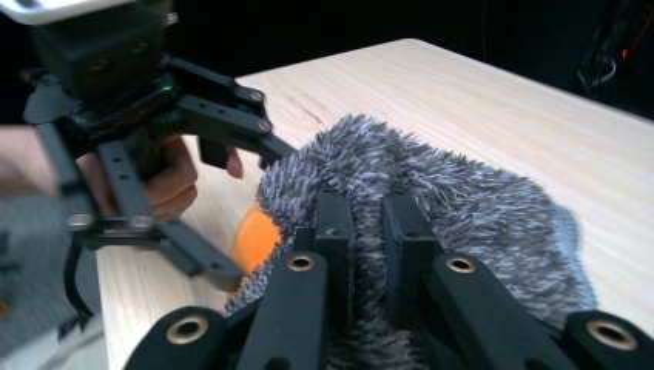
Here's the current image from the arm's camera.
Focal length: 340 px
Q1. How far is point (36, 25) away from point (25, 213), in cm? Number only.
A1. 155.0

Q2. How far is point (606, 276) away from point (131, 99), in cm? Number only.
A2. 32.9

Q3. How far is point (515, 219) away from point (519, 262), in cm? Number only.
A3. 1.4

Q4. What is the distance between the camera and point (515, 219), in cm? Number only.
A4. 10.2

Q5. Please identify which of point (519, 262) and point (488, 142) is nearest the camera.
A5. point (519, 262)

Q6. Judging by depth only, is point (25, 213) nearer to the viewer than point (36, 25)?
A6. No

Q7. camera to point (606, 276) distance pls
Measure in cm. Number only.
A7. 24.2

